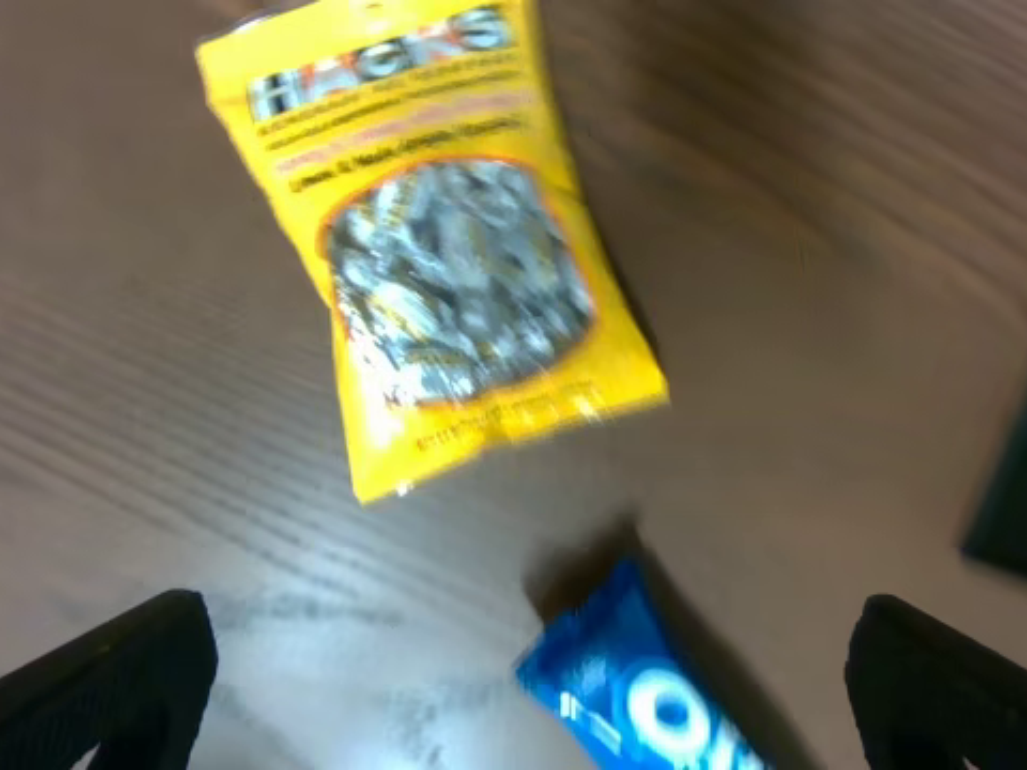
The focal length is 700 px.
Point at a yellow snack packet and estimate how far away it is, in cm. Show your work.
Location: (379, 99)
Edge pixels: (305, 264), (572, 171)
Apparent span = √((572 - 305)² + (264 - 171)²) = 283 px
Physical span ≈ 9.3 cm
Depth = focal length × physical span / apparent span = 700 × 9.3 / 283 = 23.0 cm
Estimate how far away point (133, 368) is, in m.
0.243
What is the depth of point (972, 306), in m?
0.263
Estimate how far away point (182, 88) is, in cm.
24.4
